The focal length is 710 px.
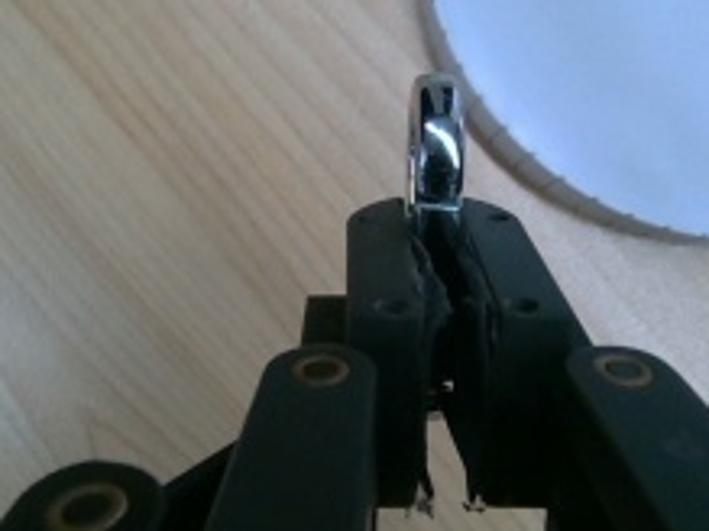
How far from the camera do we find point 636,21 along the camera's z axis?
0.18 m

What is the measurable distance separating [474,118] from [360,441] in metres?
0.14

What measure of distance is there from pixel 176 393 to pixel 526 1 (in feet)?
0.47

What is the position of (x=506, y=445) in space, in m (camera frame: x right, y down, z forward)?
(0.017, 0.020, 0.080)

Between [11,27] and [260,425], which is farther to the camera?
[11,27]

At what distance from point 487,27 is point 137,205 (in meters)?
0.11

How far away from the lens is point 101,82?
19.7 centimetres

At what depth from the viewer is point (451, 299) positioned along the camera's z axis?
95 millimetres

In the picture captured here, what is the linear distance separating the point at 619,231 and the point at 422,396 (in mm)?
134

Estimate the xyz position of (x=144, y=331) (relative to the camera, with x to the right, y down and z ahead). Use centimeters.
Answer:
(-5.7, 1.8, 19.4)

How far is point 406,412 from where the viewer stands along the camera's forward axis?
0.260 ft

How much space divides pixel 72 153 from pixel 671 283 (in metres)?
0.17

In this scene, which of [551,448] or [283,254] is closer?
[551,448]

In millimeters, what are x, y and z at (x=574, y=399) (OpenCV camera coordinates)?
(21, 13, 69)

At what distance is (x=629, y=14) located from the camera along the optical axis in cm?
18.4

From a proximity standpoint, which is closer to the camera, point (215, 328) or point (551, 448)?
point (551, 448)

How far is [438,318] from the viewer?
0.304 ft

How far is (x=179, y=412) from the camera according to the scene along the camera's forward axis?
19.3 cm

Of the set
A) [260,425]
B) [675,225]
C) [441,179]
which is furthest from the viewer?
[675,225]

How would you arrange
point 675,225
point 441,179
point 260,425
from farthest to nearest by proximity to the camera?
1. point 675,225
2. point 441,179
3. point 260,425

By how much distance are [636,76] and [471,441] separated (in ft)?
0.45

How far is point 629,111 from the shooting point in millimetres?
183

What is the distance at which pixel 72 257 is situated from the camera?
0.641 ft
